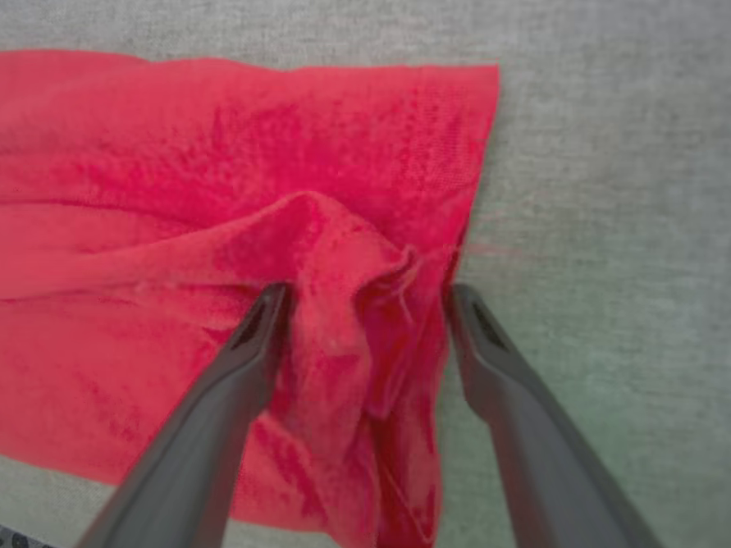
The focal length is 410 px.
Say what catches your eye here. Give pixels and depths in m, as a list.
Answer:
- garment [86, 186]: 0.118 m

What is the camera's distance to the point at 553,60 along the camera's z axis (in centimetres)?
9.2

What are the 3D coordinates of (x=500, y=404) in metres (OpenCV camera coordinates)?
(0.025, 0.024, 0.074)

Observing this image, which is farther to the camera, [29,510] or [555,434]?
[29,510]

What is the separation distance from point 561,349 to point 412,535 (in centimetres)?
6.3

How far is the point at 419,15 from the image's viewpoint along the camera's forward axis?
98mm

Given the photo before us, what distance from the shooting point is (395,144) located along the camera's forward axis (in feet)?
0.315

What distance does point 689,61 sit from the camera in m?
0.087

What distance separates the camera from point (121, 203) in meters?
0.117

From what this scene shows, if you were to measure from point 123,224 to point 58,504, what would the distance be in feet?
0.386

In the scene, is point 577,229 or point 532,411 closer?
point 532,411

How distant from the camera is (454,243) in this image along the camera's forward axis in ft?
0.322

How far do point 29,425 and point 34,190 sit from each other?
86mm

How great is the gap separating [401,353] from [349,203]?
40 mm

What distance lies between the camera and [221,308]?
0.111 meters

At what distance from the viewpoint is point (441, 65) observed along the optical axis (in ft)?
0.319

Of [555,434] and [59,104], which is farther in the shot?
[59,104]

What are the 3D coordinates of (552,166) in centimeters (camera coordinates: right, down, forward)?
(4.4, -2.5, 9.3)
